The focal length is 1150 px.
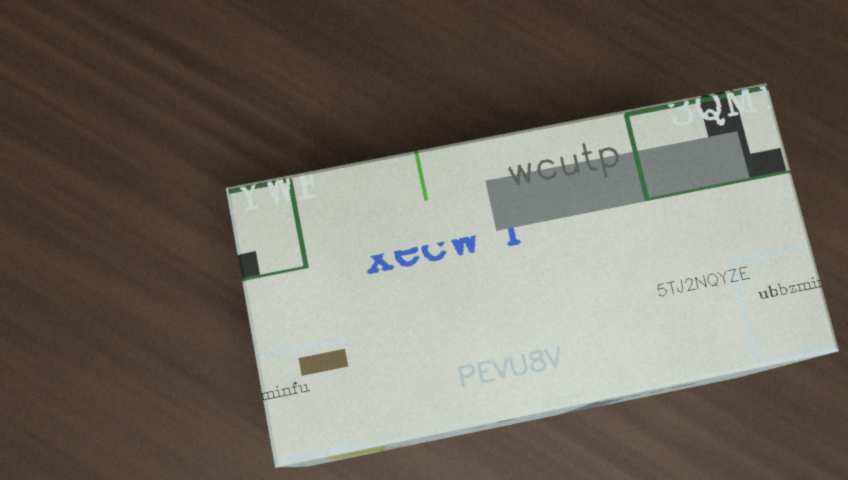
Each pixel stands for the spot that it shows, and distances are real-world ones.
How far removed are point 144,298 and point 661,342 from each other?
14.9cm

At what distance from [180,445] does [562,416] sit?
0.340 ft

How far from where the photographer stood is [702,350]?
0.240 m

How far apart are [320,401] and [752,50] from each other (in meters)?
0.176

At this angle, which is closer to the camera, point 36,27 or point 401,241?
point 401,241

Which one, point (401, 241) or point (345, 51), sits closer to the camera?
point (401, 241)

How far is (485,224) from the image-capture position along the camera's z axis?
0.245 m

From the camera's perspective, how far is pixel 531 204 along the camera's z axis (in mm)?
246

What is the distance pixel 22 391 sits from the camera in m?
0.314

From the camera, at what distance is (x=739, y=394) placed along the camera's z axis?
31.6cm

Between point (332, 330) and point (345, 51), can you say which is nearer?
point (332, 330)

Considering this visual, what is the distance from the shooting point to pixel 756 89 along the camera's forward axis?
251mm

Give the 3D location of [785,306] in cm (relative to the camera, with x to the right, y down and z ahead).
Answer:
(7.6, 1.4, 24.2)

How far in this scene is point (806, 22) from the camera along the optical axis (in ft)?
1.105

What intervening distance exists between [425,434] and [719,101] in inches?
3.76

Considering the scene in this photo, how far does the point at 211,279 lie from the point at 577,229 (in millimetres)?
120

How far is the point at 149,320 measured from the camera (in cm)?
31.8

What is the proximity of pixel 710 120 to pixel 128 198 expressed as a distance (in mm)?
164

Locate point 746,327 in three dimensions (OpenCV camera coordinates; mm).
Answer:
(67, 18, 241)

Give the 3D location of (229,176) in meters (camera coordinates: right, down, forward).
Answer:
(-0.055, -0.018, 0.326)

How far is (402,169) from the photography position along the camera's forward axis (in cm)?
24.7
